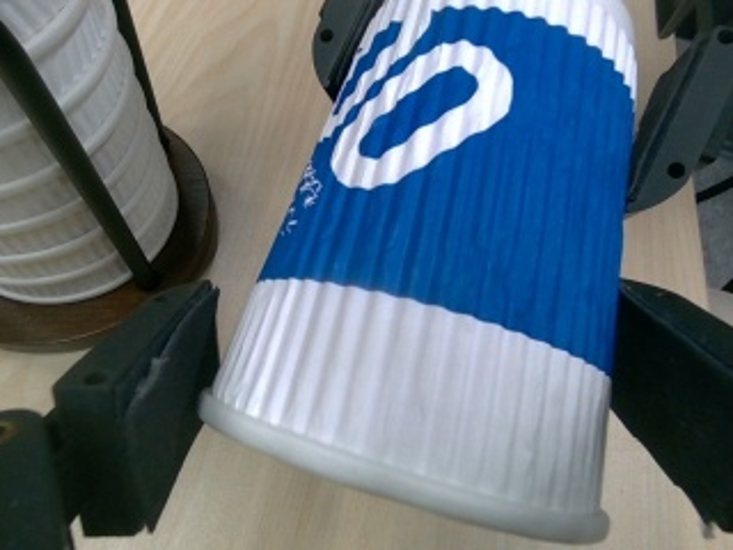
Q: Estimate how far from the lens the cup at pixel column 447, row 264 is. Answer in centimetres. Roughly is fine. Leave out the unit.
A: 7
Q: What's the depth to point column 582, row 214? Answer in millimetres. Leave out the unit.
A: 83
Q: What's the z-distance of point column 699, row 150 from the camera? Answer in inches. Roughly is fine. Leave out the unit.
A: 4
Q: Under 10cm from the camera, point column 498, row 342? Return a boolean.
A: True
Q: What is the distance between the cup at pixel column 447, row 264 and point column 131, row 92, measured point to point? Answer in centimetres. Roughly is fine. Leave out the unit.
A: 12
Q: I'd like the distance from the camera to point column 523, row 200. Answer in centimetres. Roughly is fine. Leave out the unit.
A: 8
